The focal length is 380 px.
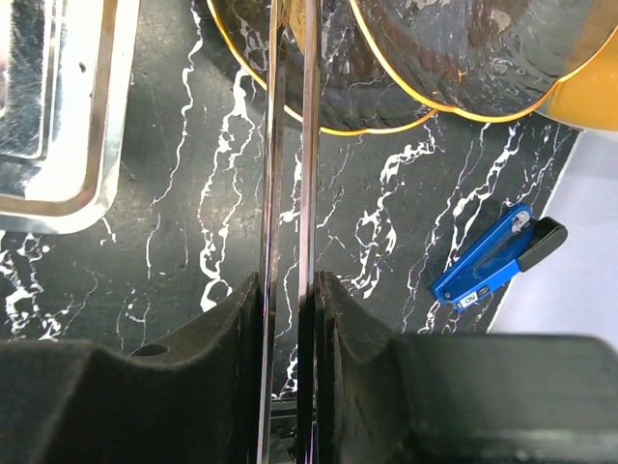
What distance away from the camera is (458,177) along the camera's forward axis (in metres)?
0.389

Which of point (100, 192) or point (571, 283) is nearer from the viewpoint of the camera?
point (100, 192)

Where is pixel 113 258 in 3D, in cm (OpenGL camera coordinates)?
(-14.6, -1.7, -28.1)

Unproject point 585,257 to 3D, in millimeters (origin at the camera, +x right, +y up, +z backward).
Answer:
(339, -27, -462)

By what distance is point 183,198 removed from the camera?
0.285 metres

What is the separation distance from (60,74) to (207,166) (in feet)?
0.341

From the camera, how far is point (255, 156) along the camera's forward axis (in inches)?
11.64

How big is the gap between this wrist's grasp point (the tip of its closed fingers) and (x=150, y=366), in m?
0.110

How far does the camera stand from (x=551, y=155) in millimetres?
436

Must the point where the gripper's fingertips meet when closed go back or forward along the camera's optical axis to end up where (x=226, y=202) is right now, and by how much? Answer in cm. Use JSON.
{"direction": "forward", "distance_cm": 15.1}

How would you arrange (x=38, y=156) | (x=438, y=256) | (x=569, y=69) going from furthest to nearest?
1. (x=438, y=256)
2. (x=38, y=156)
3. (x=569, y=69)

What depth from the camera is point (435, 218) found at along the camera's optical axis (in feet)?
1.307

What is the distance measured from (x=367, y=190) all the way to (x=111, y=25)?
9.02 inches

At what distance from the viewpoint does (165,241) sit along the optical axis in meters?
0.291

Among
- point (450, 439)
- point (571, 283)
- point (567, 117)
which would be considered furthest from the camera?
point (571, 283)

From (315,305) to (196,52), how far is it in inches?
8.52

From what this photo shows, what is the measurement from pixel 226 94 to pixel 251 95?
0.018 metres

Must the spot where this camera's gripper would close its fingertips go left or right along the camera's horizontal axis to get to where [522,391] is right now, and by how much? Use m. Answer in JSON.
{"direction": "right", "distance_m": 0.026}

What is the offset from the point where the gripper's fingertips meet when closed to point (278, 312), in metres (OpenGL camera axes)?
(-0.021, -0.056, -0.210)

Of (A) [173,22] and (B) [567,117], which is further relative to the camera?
(B) [567,117]

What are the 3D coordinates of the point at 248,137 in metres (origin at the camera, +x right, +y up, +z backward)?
(-0.046, 0.074, -0.289)

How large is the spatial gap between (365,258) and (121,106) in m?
0.247

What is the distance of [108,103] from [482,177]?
35.3 centimetres

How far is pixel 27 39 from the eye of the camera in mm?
216

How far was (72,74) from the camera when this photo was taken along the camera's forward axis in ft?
0.756

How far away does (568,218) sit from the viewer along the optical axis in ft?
1.577

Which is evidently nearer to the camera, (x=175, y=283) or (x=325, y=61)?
(x=325, y=61)
